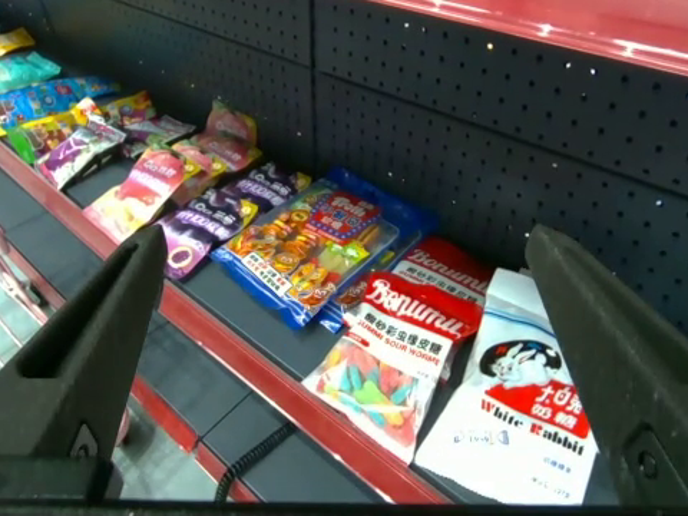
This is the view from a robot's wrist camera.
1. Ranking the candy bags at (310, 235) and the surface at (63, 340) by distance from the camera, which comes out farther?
candy bags at (310, 235)
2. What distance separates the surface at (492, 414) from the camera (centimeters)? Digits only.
44.0
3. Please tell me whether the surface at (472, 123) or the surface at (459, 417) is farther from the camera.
surface at (472, 123)
